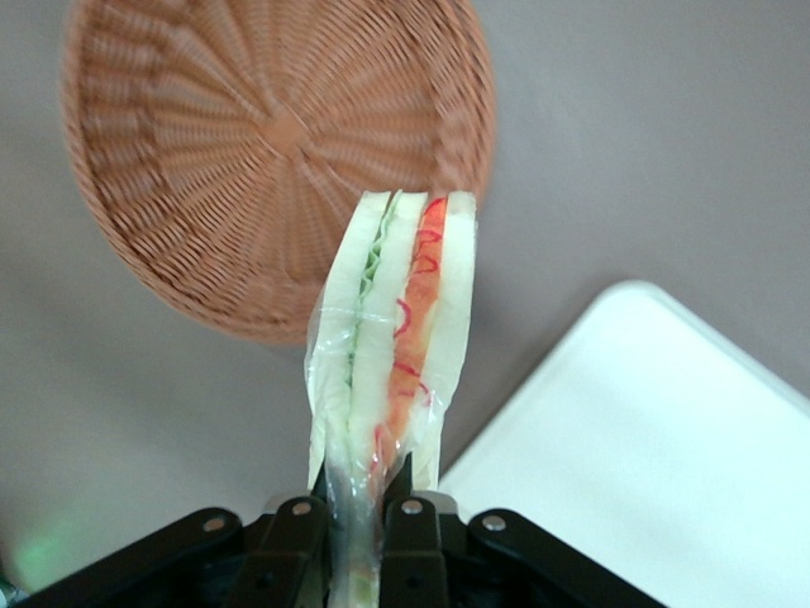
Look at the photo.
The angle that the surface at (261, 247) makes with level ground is 2°.
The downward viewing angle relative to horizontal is 75°.
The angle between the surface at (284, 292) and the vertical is 47°.
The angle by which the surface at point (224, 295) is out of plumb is 37°.
